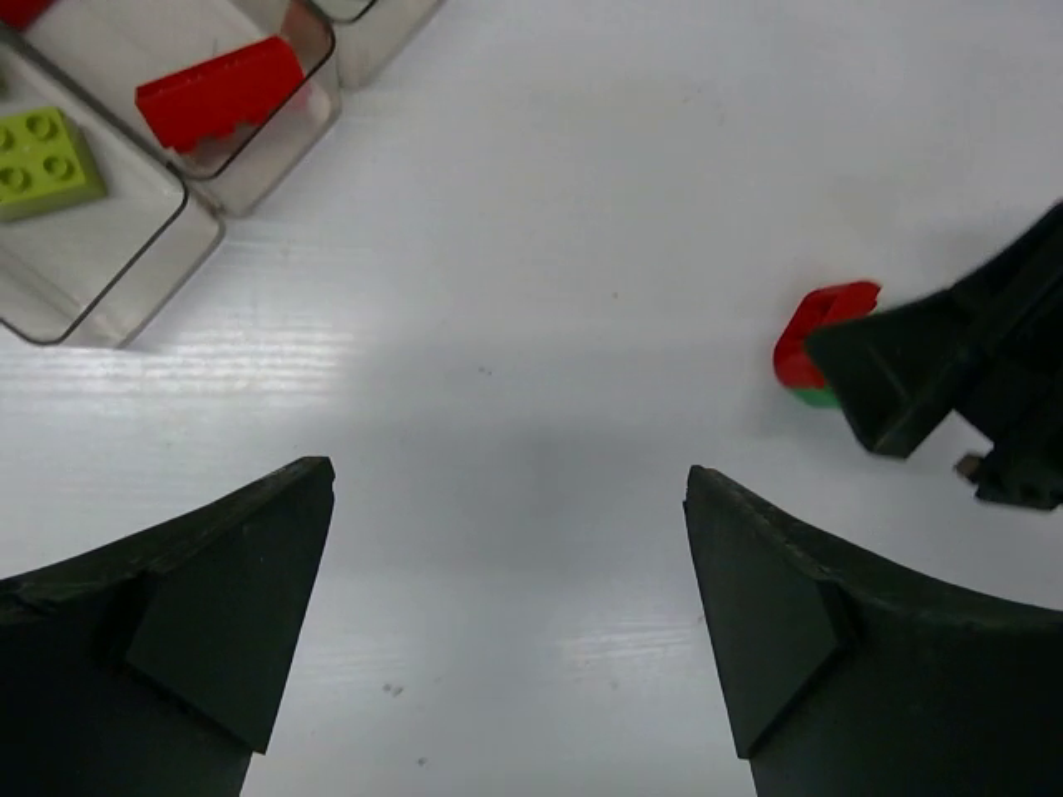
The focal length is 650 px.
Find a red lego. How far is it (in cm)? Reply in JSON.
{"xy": [196, 103], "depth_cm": 25.4}
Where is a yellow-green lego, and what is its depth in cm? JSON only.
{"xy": [50, 173], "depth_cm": 25.4}
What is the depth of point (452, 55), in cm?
31.0
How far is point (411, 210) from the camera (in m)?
0.31
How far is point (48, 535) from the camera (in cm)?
27.8
